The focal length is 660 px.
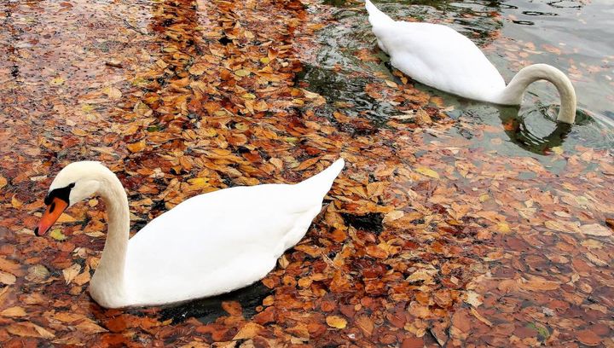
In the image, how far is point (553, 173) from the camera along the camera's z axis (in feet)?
21.9

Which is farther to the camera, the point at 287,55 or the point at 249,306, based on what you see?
the point at 287,55

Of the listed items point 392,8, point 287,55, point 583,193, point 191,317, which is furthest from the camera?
point 392,8

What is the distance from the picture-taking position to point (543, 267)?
17.4ft

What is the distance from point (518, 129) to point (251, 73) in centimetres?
311

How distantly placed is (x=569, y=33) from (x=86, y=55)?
6.75m

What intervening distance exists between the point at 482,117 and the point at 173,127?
136 inches

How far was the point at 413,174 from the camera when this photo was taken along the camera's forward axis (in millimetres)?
6375

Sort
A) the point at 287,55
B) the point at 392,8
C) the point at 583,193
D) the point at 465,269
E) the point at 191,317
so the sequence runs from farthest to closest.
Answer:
1. the point at 392,8
2. the point at 287,55
3. the point at 583,193
4. the point at 465,269
5. the point at 191,317

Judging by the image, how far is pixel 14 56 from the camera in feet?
24.7

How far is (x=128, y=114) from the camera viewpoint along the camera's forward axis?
22.2 ft

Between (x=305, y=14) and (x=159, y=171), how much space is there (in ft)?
15.0

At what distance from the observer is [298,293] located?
4.70m

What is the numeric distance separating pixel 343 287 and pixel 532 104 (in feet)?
13.8

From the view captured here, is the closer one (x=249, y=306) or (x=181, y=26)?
(x=249, y=306)

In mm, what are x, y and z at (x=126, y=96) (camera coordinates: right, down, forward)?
(-1917, -820, 7062)

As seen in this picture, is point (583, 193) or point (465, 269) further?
point (583, 193)

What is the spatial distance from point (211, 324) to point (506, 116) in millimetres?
4650

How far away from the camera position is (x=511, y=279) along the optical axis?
5113 mm

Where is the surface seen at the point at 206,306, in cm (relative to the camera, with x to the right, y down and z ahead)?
(-67, 89, 447)

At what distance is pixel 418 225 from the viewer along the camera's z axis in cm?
562

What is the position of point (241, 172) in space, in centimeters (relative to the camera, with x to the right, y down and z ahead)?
(-59, -1, 604)

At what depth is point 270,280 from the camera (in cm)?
479
